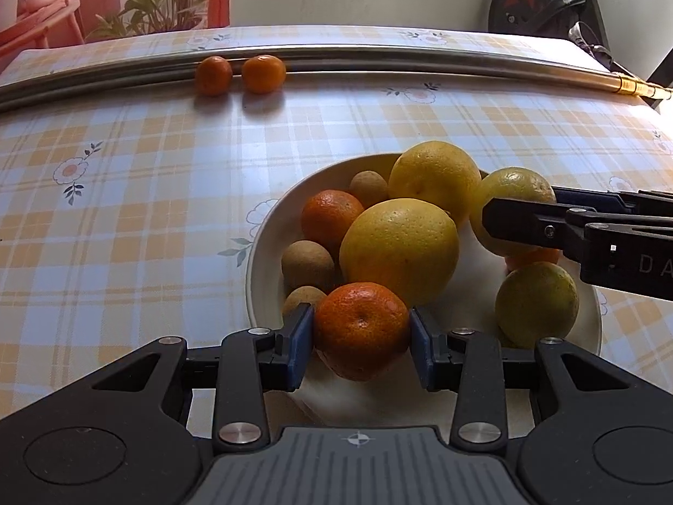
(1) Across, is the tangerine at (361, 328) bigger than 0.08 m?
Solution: No.
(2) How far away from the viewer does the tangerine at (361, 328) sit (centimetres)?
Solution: Around 12.7 cm.
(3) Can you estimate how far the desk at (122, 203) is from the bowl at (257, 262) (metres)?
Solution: Around 0.124 m.
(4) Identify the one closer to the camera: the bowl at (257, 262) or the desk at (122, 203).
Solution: The bowl.
